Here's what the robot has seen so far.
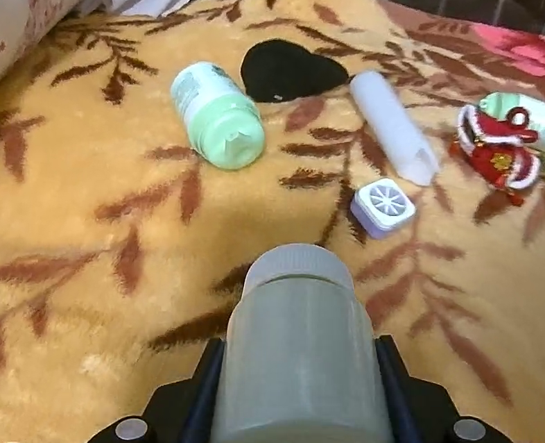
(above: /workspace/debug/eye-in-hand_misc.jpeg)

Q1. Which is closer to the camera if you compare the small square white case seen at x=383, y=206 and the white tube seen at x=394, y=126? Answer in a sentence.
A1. The closer one is the small square white case.

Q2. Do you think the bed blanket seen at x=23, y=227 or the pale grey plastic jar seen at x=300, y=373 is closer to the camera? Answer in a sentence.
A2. I'd say the pale grey plastic jar.

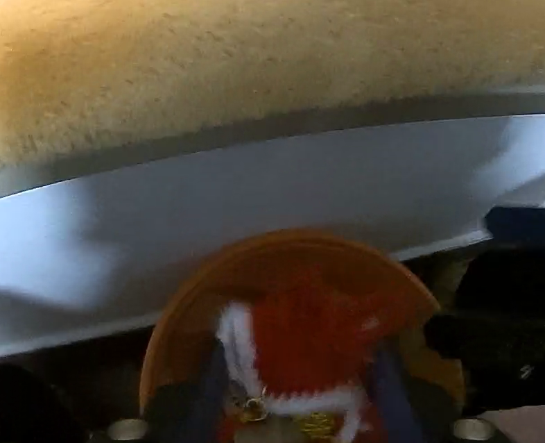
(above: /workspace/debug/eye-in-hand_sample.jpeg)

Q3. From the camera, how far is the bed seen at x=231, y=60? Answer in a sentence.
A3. Its depth is about 10.8 centimeters.

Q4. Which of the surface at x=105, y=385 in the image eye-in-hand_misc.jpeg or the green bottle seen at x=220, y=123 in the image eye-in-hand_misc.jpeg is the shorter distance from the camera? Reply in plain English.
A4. The surface at x=105, y=385 in the image eye-in-hand_misc.jpeg, by the look of it.

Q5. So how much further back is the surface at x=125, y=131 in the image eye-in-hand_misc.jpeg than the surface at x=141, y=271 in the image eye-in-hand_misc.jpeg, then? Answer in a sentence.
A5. The surface at x=125, y=131 in the image eye-in-hand_misc.jpeg is farther by 7.9 centimeters.

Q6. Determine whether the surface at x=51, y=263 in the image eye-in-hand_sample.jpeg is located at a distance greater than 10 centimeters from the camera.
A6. yes

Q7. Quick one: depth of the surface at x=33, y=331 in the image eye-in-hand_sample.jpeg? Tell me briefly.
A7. Roughly 36.7 centimeters.

